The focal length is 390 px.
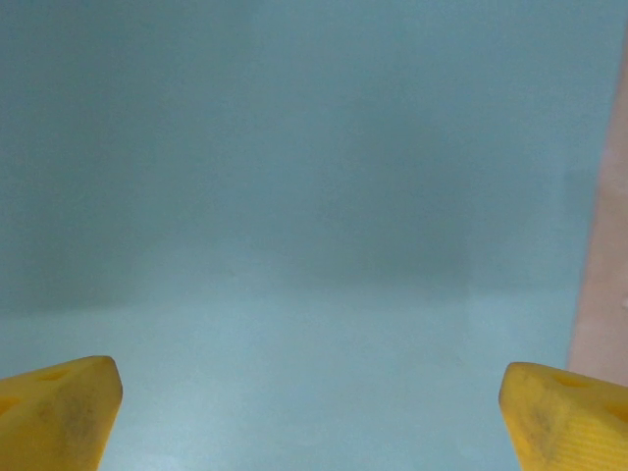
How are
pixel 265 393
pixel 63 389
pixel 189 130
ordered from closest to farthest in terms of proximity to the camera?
pixel 63 389 < pixel 189 130 < pixel 265 393

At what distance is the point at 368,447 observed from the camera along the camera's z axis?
0.440ft

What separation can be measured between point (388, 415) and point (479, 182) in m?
0.082

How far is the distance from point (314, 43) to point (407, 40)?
0.023 m

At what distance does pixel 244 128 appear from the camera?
0.329 ft

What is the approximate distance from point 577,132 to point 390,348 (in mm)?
81

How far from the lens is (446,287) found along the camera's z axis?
11.6 centimetres

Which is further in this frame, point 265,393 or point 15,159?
point 265,393

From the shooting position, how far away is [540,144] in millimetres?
104

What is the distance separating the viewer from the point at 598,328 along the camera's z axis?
0.123m

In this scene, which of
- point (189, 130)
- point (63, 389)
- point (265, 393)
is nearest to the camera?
point (63, 389)

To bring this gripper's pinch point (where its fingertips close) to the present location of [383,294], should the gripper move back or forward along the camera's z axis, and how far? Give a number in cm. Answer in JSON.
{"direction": "forward", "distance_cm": 2.2}

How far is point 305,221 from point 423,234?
0.112 ft

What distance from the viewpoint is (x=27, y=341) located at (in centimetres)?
11.7

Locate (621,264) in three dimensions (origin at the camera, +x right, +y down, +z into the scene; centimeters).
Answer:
(9.5, 0.8, 11.6)

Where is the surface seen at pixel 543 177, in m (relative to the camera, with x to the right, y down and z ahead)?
(0.066, -0.017, 0.107)

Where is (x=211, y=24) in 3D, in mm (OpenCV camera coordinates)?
(-23, -52, 93)

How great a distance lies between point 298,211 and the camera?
10.8cm

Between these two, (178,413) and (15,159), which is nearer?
(15,159)

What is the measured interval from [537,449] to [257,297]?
0.077 m

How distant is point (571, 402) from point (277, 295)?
74 millimetres

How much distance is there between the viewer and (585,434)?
0.221 feet

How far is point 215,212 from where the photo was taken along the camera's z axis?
107 millimetres

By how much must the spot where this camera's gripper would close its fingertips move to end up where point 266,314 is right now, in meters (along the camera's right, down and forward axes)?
(-0.013, -0.011, 0.023)

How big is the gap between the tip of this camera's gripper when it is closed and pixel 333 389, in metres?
0.036

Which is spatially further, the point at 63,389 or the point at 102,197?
the point at 102,197

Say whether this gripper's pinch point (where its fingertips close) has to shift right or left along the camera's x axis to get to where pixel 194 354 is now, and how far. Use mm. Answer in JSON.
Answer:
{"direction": "left", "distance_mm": 36}
